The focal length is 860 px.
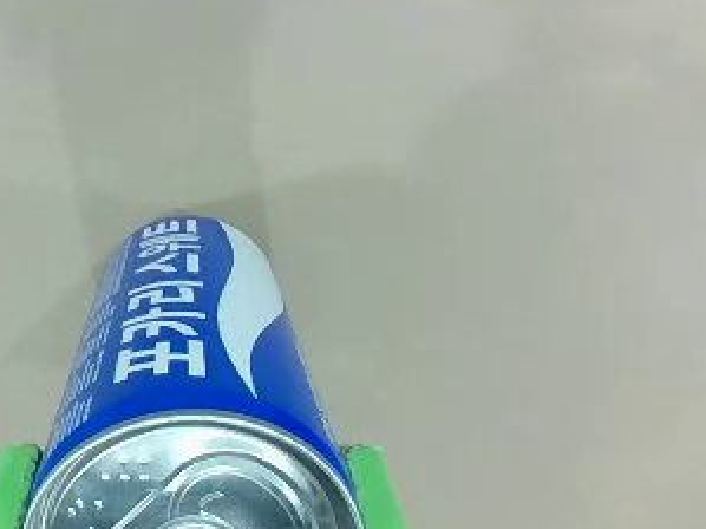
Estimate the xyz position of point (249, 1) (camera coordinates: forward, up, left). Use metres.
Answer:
(0.236, 0.076, 0.028)

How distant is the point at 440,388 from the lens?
27.6 cm

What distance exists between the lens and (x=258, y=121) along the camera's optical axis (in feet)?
0.797

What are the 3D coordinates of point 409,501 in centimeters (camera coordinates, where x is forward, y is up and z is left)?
(28.2, -8.0, -2.1)

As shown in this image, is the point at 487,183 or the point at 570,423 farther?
the point at 570,423

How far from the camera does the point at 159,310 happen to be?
146 millimetres

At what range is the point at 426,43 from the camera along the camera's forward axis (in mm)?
252

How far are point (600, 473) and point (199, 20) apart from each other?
0.212 m

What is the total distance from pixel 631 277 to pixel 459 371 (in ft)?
0.234

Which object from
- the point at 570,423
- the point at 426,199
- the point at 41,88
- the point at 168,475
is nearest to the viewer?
the point at 168,475

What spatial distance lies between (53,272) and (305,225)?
7.6cm

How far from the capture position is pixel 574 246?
0.280 m

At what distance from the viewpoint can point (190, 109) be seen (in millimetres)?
237

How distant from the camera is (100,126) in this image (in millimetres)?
231

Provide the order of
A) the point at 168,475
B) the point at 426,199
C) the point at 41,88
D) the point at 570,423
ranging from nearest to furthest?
the point at 168,475 < the point at 41,88 < the point at 426,199 < the point at 570,423

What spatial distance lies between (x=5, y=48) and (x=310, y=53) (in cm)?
8.8

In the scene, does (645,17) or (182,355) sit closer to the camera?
(182,355)

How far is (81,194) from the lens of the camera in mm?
233

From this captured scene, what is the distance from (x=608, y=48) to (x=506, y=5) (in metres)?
0.040

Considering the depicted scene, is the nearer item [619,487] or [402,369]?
[402,369]

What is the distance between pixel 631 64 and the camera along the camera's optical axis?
0.897ft

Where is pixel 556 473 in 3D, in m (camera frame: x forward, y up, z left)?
(0.296, -0.074, -0.075)

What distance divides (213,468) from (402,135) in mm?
161
